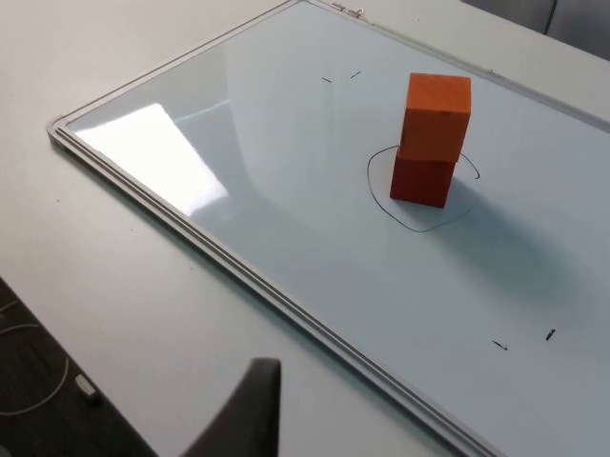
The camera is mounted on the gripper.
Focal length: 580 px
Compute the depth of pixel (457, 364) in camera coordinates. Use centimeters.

41.6 cm

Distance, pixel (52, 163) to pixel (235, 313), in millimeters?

256 mm

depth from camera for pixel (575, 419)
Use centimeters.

38.9 cm

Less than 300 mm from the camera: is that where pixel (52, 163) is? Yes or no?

no

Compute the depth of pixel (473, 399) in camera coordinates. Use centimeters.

39.8 cm

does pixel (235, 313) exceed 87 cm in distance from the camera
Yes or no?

no

